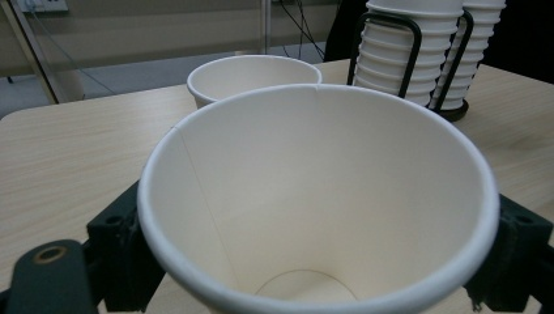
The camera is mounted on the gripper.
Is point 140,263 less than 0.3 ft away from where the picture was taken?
Yes.
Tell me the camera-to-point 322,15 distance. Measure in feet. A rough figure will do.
6 ft.
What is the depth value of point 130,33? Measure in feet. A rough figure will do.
5 ft.
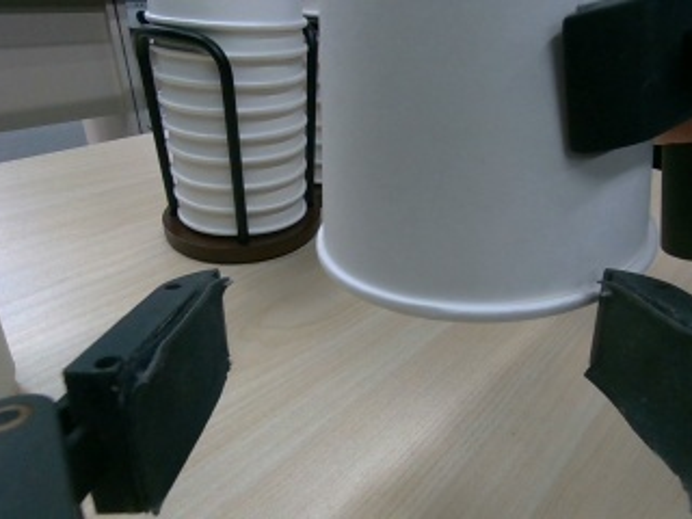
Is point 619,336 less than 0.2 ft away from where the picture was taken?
No.
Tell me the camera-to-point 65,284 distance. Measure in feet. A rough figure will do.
1 ft.
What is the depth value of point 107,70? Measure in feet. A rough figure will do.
5 ft.
